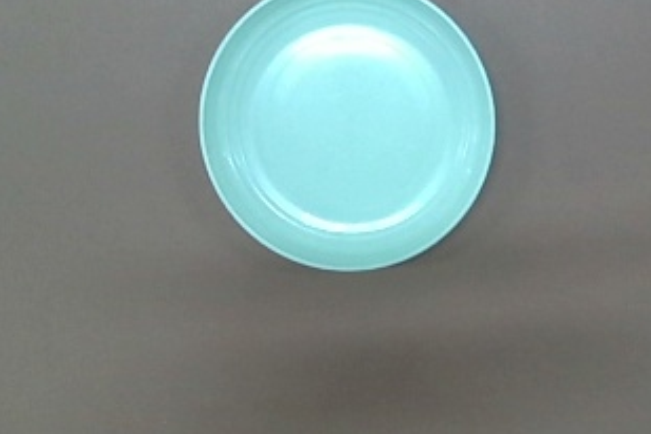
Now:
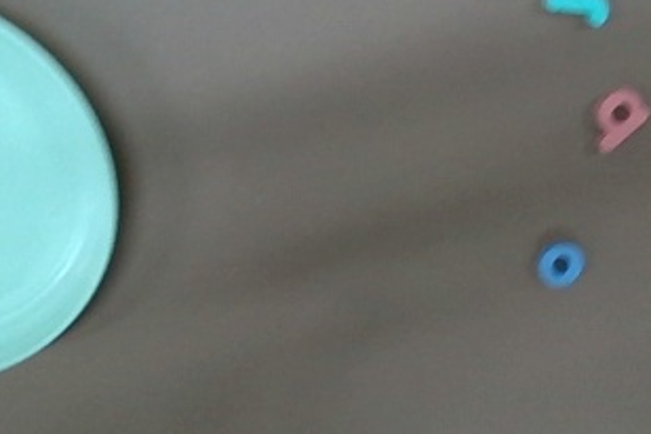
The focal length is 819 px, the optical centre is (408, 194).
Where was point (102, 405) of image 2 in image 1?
[420, 322]
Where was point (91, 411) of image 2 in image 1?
[411, 325]
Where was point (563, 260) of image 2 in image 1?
out of view
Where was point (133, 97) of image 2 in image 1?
[509, 95]
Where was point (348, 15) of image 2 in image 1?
out of view
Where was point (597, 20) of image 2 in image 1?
out of view
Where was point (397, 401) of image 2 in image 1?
[640, 373]
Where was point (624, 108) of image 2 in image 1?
out of view
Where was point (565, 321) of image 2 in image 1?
out of view
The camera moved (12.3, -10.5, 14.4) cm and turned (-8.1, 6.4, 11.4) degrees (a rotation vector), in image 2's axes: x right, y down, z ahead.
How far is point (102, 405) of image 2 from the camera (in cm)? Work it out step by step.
Match in image 1: (420, 322)
Lens distortion: small
Without the rotation = (420, 322) rotated by (8.1, -6.4, -11.4) degrees = (343, 210)
Disparity in x = 343 − 102 = 241 px
Pixels from centre = 343 − 408 = -65 px
Depth = (focal length × move right − pixels from centre × move ahead) ÷ disparity = (819 × 12.3 − (-65) × 14.4) ÷ 241 = (10073.7 − (-936)) ÷ 241 = 11009.7 ÷ 241 = 45.7 cm
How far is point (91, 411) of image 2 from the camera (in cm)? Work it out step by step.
Match in image 1: (411, 325)
Lens distortion: small
Without the rotation = (411, 325) rotated by (8.1, -6.4, -11.4) degrees = (334, 215)
Disparity in x = 334 − 91 = 243 px
Pixels from centre = 334 − 408 = -74 px
Depth = (focal length × move right − pixels from centre × move ahead) ÷ disparity = (819 × 12.3 − (-74) × 14.4) ÷ 243 = (10073.7 − (-1065.6)) ÷ 243 = 11139.3 ÷ 243 = 45.8 cm
